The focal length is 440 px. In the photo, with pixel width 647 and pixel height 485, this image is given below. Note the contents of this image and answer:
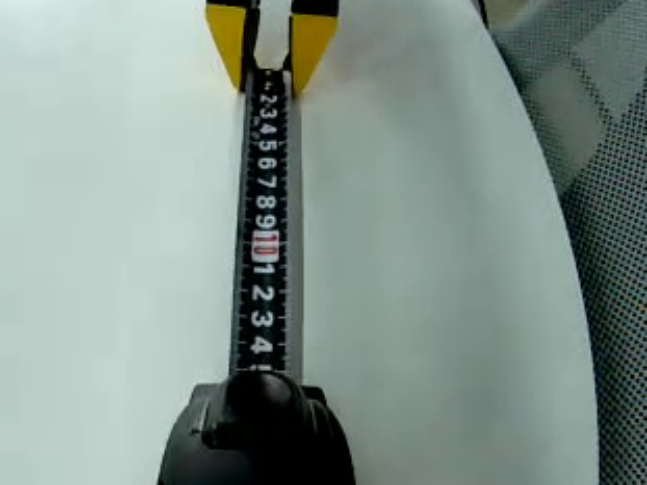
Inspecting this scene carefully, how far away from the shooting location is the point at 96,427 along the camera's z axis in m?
0.144

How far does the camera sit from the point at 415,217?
0.675 feet

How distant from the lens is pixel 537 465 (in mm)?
160

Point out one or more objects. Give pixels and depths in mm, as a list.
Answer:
- squat black plastic tape-measure case (252, 454): 79 mm

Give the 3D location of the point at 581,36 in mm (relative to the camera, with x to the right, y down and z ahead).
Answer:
(181, -144, 244)

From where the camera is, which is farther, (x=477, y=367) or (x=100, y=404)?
(x=477, y=367)

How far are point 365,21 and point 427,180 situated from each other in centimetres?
13.3

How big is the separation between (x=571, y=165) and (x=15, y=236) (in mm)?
320

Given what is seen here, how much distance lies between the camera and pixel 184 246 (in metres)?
0.184

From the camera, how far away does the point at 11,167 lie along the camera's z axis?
0.630 ft

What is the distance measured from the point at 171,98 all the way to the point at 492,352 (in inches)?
8.05

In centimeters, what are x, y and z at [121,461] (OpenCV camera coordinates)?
(-7.5, 8.3, 14.0)

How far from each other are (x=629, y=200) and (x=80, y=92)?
0.325 meters

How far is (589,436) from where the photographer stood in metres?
0.169

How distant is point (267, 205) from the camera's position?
0.188 m

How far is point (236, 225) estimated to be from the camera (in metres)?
0.191

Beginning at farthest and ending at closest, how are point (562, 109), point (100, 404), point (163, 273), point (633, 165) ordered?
1. point (562, 109)
2. point (633, 165)
3. point (163, 273)
4. point (100, 404)
